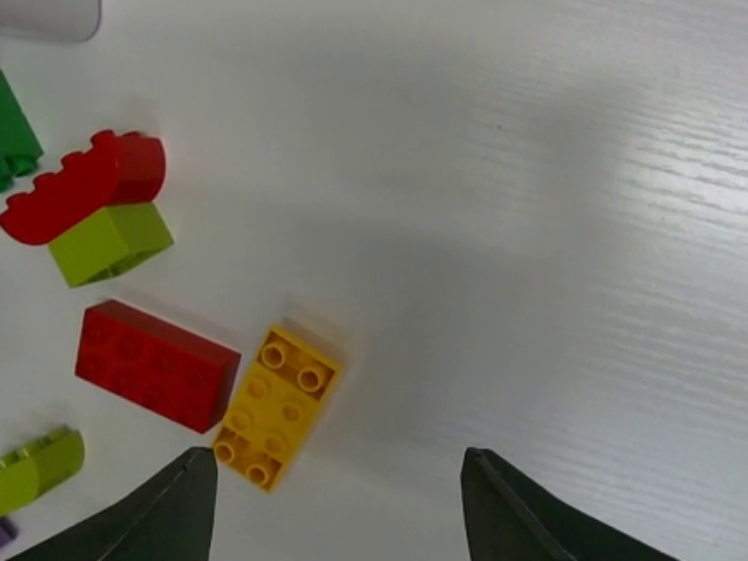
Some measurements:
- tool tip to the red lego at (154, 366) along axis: 0.095 metres.
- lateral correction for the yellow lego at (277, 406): Left 0.024 metres.
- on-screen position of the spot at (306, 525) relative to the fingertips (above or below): Below.
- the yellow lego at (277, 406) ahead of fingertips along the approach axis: 0.076 metres.
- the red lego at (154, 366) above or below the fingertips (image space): Above.
